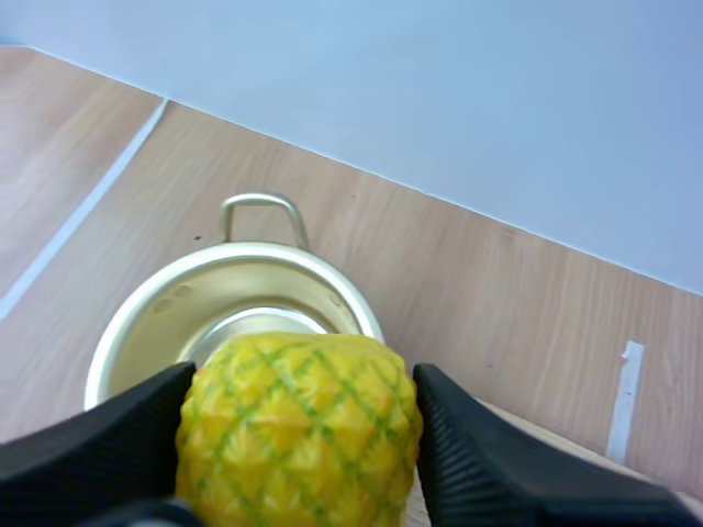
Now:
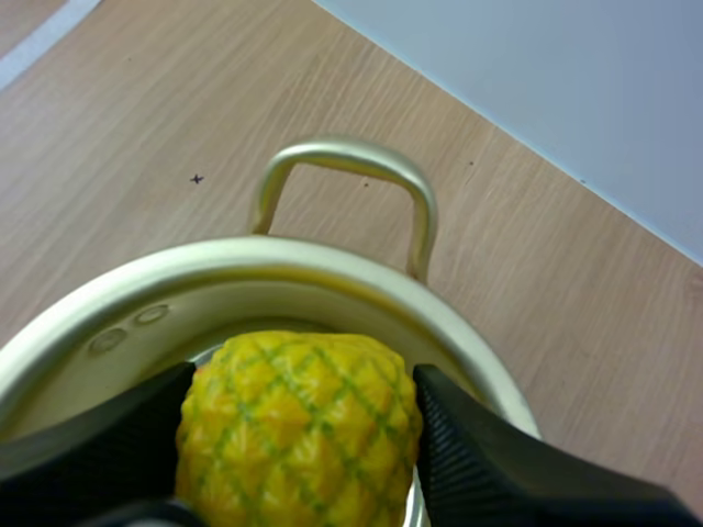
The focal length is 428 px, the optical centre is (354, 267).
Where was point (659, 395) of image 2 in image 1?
[492, 304]
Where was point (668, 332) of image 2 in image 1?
[493, 267]
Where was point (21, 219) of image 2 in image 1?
[105, 280]
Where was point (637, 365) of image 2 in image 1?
[475, 289]
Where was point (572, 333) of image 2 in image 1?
[431, 279]
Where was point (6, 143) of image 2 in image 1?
[92, 243]
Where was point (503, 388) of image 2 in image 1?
[341, 287]
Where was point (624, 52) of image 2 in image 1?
[442, 111]
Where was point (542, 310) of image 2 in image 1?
[410, 270]
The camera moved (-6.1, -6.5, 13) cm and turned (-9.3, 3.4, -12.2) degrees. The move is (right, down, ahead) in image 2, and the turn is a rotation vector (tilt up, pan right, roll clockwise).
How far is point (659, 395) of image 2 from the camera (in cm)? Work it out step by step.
In image 1: (492, 304)
Lens distortion: small
Corrected for the turn = (492, 304) rotated by (9.3, -3.4, 12.2) degrees = (461, 260)
Disparity in x = 461 - 659 = -198 px
Pixels from centre = 461 - 354 = 107 px
Depth = (focal length * move right - pixels from centre * move ahead) / disparity = (428 * (-6.1) - 107 * 13) / (-198) = (-2610.8 - 1391) / (-198) = -4001.8 / (-198) = 20.2 cm
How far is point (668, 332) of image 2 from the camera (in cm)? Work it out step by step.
In image 1: (493, 267)
Lens distortion: small
Corrected for the turn = (493, 267) rotated by (9.3, -3.4, 12.2) degrees = (471, 225)
Disparity in x = 471 - 668 = -197 px
Pixels from centre = 471 - 354 = 117 px
Depth = (focal length * move right - pixels from centre * move ahead) / disparity = (428 * (-6.1) - 117 * 13) / (-197) = (-2610.8 - 1521) / (-197) = -4131.8 / (-197) = 21.0 cm
